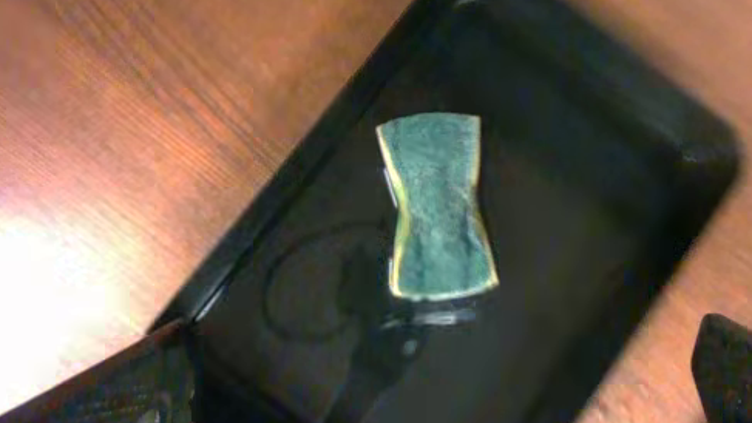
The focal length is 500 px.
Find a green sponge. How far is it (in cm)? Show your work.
Location: (442, 266)
Edges: (424, 115), (445, 297)
Size in the image = sqrt((445 - 424)^2 + (297 - 115)^2) = 183 px
Actual size ≈ 9.2 cm
Depth = focal length * actual size / size in the image = 500 * 9.2 / 183 = 25.1 cm
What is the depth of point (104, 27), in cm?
28.0
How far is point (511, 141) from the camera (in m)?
0.288
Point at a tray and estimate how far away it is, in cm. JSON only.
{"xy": [610, 158], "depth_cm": 29.1}
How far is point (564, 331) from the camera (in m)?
0.279
